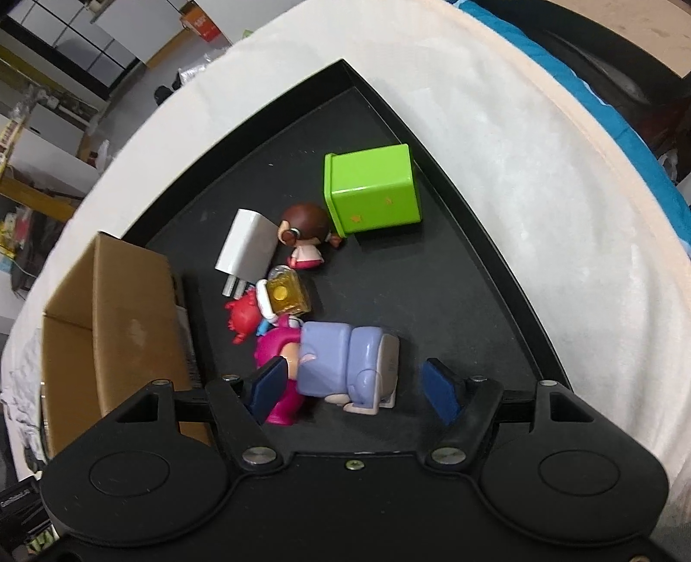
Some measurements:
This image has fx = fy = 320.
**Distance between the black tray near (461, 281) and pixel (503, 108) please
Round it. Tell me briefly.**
Approximately 13 centimetres.

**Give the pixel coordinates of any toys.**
(311, 329)

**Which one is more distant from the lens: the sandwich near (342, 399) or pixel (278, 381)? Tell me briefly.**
This photo doesn't show any sandwich.

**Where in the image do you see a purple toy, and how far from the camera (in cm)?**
(346, 359), 15 centimetres

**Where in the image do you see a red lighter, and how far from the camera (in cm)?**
I don't see any red lighter in this image.

